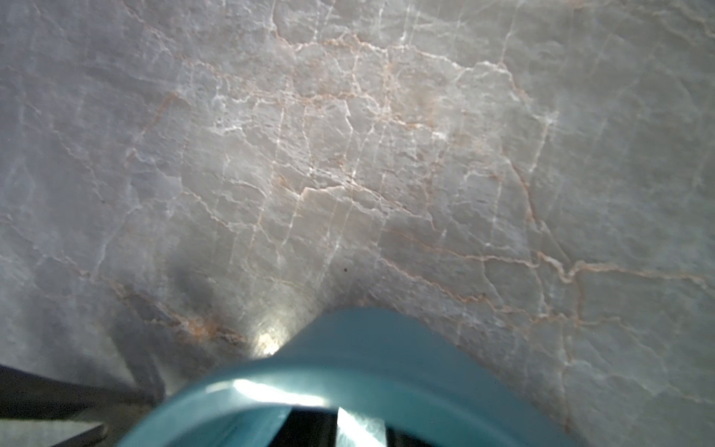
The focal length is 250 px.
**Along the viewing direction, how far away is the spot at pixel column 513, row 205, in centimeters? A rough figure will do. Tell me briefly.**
The depth of the spot at pixel column 513, row 205 is 9 cm.

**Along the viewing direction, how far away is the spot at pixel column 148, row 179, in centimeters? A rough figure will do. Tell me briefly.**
The depth of the spot at pixel column 148, row 179 is 12 cm.

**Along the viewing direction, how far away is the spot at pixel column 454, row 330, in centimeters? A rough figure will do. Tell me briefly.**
The depth of the spot at pixel column 454, row 330 is 9 cm.

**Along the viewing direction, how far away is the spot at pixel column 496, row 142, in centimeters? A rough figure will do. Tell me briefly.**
The depth of the spot at pixel column 496, row 142 is 9 cm.

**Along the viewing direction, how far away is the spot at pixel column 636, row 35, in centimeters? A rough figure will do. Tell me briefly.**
The depth of the spot at pixel column 636, row 35 is 9 cm.

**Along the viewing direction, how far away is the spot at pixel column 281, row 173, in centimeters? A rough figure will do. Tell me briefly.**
The depth of the spot at pixel column 281, row 173 is 11 cm.

